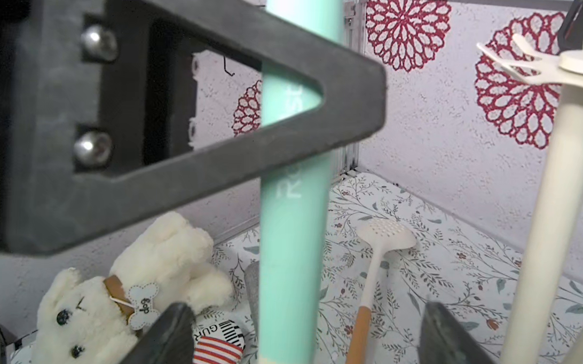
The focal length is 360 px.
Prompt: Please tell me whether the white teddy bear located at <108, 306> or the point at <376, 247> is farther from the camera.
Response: point at <376, 247>

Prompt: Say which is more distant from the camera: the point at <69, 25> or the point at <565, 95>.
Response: point at <565, 95>

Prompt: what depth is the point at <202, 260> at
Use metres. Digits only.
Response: 0.530

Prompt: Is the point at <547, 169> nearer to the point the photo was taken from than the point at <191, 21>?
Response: No.

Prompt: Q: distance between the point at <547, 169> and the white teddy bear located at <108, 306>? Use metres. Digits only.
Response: 0.486

